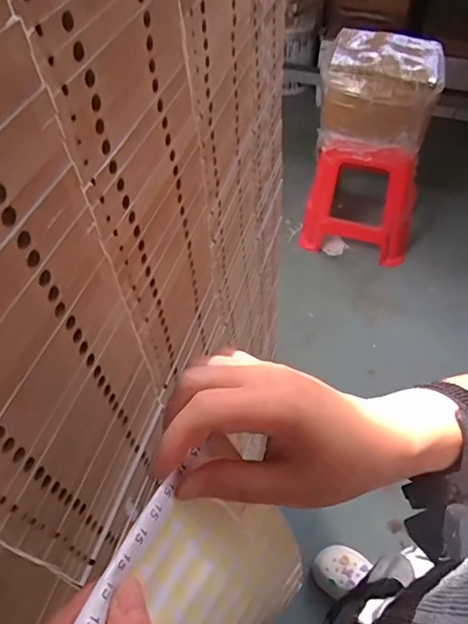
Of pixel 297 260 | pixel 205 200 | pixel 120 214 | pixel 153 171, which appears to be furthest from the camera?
pixel 297 260

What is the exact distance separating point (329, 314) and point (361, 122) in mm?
633

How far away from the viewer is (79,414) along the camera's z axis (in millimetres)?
303

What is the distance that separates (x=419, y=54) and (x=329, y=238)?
719mm

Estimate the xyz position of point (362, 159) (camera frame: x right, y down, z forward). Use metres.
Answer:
(0.442, -0.523, 1.706)

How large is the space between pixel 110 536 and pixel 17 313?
0.774 ft

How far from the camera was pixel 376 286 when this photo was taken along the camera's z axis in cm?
196.6

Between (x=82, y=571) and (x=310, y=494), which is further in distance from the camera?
(x=82, y=571)

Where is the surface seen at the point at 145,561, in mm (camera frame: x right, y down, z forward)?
(-37, 105, 216)

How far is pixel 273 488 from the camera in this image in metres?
0.231

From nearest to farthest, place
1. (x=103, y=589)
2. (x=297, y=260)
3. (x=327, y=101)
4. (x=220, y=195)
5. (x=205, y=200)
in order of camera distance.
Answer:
(x=103, y=589) → (x=205, y=200) → (x=220, y=195) → (x=327, y=101) → (x=297, y=260)

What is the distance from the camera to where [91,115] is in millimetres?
251

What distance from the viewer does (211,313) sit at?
1.795 feet

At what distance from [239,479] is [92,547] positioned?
19.1cm

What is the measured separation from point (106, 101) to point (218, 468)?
18.8cm

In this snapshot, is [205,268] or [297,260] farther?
[297,260]

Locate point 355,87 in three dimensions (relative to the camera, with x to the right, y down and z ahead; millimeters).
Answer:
(370, -680, 1509)

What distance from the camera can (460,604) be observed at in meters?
0.225

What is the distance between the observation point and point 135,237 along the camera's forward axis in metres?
0.322

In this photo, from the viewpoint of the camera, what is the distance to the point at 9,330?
0.728ft

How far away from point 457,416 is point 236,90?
34.6cm

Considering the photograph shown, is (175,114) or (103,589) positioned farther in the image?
(175,114)

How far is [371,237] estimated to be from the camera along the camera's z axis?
192.6 centimetres
